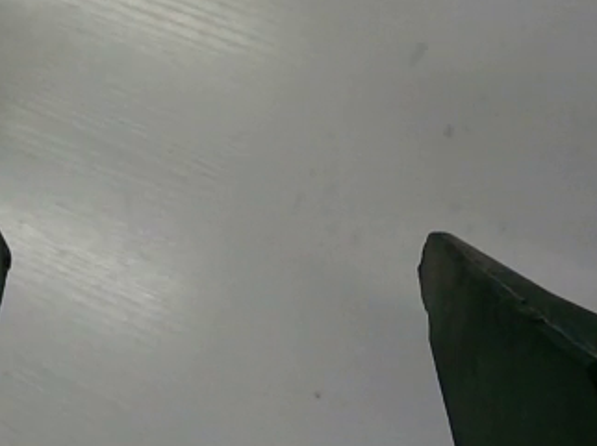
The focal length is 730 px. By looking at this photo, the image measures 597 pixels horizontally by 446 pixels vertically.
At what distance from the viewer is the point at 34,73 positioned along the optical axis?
1.065 ft

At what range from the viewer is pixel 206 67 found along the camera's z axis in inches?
12.32

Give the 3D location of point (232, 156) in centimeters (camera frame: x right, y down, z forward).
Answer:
(-2.9, -2.9, 31.5)

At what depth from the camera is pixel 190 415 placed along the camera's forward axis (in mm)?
331

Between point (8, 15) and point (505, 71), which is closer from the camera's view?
point (505, 71)

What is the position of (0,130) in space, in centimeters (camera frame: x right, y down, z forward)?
(-14.0, -4.3, 33.0)

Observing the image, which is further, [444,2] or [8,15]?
[8,15]

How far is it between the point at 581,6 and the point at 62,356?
270mm

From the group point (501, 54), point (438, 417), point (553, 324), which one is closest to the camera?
point (553, 324)

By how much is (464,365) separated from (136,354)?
0.761ft

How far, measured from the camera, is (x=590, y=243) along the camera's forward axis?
299 millimetres

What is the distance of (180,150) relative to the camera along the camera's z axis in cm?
31.8

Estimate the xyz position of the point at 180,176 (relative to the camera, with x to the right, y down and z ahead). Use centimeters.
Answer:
(-5.2, -2.1, 32.0)

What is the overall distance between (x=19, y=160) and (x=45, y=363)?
0.096 meters

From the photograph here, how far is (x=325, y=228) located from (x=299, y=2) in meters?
0.097

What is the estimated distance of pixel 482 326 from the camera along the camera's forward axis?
0.381 ft

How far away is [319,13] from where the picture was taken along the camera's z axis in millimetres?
303

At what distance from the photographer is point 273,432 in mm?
326

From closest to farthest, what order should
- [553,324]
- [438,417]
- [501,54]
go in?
1. [553,324]
2. [501,54]
3. [438,417]

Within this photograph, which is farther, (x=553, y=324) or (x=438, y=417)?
(x=438, y=417)

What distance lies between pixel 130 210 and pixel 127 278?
1.23 inches

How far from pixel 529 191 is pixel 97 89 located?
19.0 centimetres

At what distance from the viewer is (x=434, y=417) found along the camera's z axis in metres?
0.315
